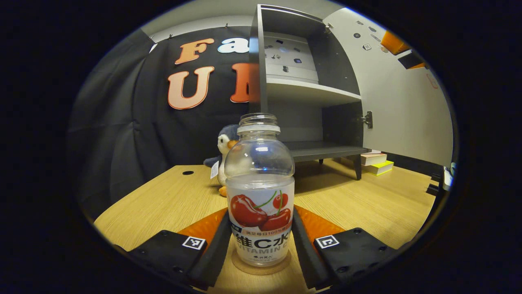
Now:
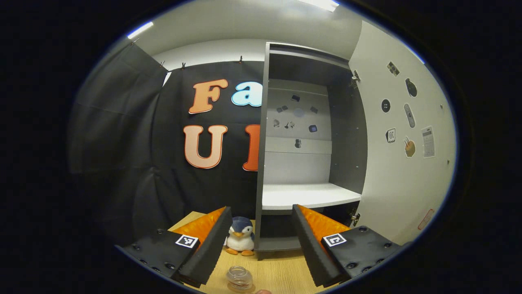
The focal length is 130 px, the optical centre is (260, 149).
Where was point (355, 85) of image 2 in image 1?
[329, 31]
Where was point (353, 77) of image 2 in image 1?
[327, 26]
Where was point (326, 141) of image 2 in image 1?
[311, 71]
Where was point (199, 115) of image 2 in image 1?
[184, 64]
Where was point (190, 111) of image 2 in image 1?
[176, 62]
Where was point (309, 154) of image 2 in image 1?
[297, 78]
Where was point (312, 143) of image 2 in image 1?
[298, 70]
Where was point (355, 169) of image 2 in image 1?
[344, 81]
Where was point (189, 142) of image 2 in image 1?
[174, 87]
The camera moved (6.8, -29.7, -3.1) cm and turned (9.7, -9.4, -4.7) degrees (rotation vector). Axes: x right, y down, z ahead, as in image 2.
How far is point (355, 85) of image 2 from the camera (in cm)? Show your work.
Same point in image 1: (329, 31)
Lens distortion: too large to triangulate
Depth by eye ≈ 34.6 cm
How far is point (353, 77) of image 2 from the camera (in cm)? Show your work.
Same point in image 1: (327, 26)
Lens distortion: too large to triangulate
Depth by eye ≈ 33.9 cm
